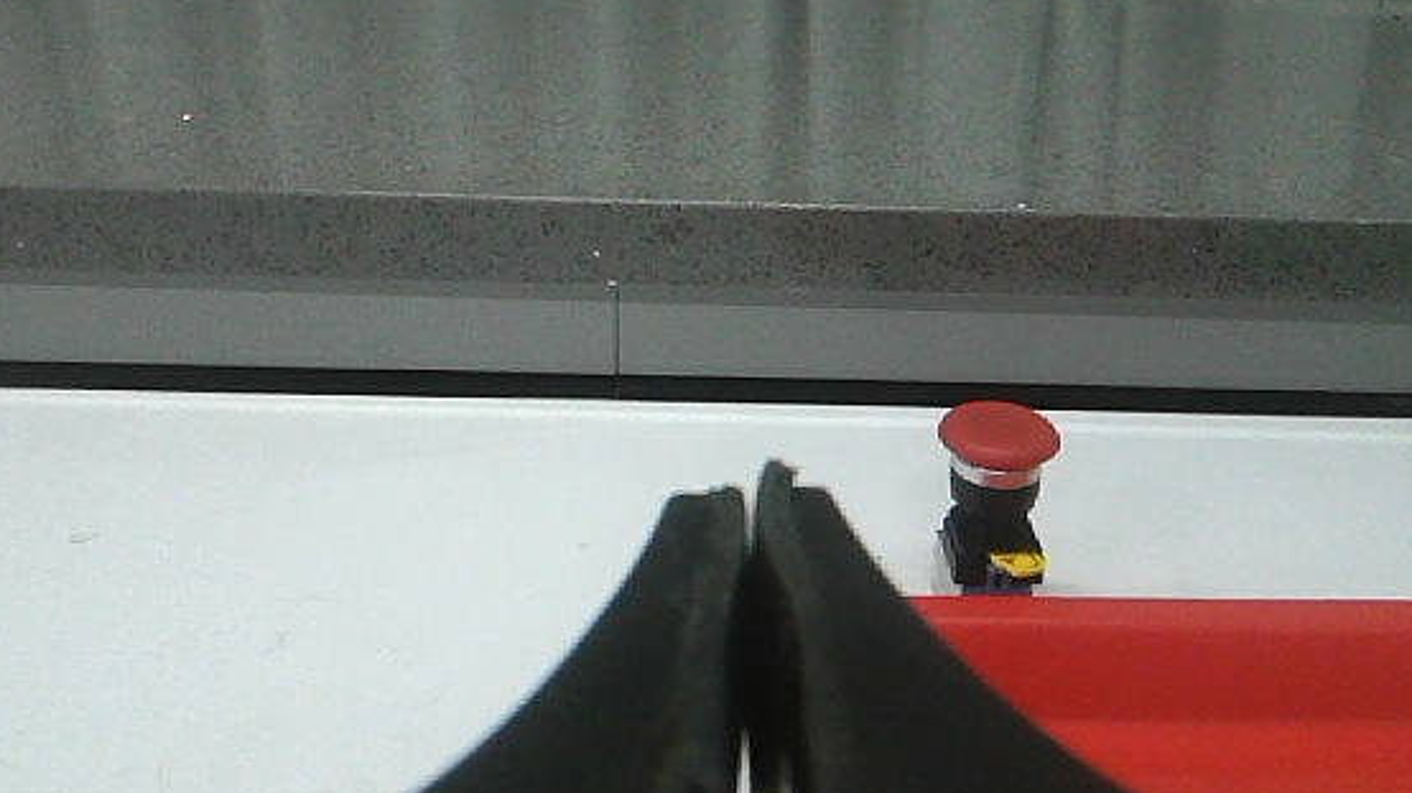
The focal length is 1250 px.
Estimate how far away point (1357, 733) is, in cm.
38.1
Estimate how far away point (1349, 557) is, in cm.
47.1
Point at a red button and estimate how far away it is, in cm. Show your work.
Pixel: (990, 434)
Opposite edges: (941, 436), (1059, 436)
Apparent size = 1059 - 941 = 118 px
Physical size ~ 3.7 cm
Depth = focal length * physical size / apparent size = 1250 * 3.7 / 118 = 39.2 cm
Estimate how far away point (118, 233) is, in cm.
54.7
